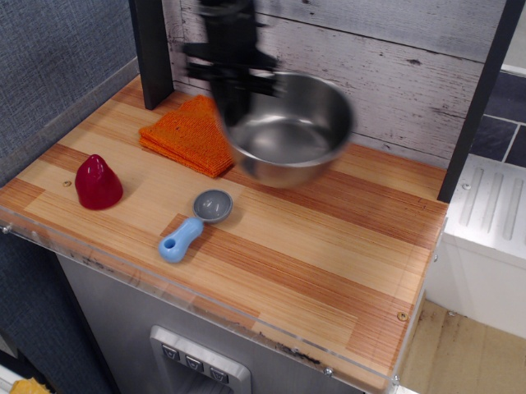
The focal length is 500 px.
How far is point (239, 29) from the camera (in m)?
0.416
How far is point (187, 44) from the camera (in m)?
0.459
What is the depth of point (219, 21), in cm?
40.4
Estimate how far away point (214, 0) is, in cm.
39.4
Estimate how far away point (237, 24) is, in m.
0.411
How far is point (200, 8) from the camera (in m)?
0.403
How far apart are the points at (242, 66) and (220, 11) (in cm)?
4.8
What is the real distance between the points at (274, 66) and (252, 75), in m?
0.034
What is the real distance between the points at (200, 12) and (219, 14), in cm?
1.7
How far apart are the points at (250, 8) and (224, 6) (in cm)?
3.3
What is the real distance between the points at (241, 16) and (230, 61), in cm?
3.7
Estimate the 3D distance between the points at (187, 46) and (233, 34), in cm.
6.5
